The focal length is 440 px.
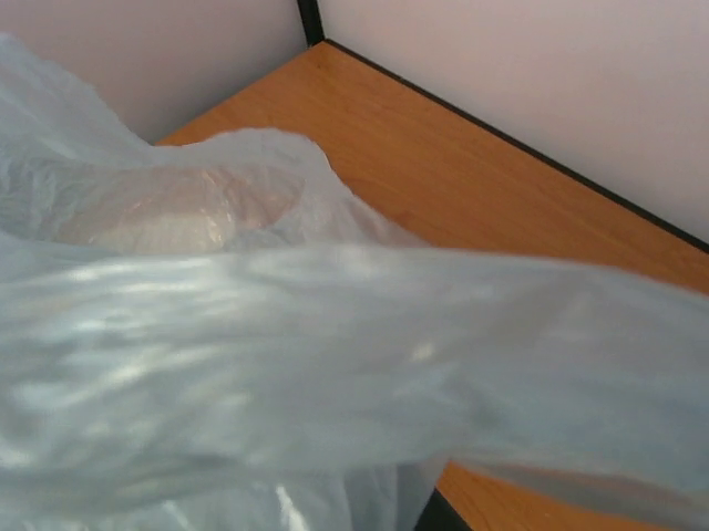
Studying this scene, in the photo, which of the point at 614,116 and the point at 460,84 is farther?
the point at 460,84

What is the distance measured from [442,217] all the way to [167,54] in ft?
1.80

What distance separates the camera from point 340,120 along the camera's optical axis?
2.305ft

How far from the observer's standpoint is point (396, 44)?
2.354 ft

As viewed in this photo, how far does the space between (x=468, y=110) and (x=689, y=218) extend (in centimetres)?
33.7

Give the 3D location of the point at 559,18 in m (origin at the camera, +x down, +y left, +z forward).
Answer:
(-0.272, -0.228, 0.475)

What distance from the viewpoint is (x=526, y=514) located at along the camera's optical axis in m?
0.39

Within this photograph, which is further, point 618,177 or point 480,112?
point 480,112

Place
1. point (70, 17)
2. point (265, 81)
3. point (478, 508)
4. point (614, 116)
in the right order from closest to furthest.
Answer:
1. point (478, 508)
2. point (614, 116)
3. point (70, 17)
4. point (265, 81)

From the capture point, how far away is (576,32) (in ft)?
1.55

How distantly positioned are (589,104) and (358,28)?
0.44m

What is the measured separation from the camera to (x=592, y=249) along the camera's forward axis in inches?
20.26

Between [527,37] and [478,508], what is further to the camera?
[527,37]

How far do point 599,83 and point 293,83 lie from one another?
49.7 centimetres

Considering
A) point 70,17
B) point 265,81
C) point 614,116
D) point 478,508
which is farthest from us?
point 265,81

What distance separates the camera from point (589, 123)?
530mm

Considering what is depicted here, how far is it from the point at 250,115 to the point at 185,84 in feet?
0.50

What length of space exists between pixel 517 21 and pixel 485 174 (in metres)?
0.19

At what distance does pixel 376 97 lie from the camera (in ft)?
2.36

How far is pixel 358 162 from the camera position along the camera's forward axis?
2.120 ft

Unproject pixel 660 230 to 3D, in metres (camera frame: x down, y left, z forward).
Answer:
(-0.039, -0.369, 0.515)

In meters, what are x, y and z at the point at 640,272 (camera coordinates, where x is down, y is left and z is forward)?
(0.011, -0.328, 0.490)

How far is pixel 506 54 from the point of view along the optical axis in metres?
0.56
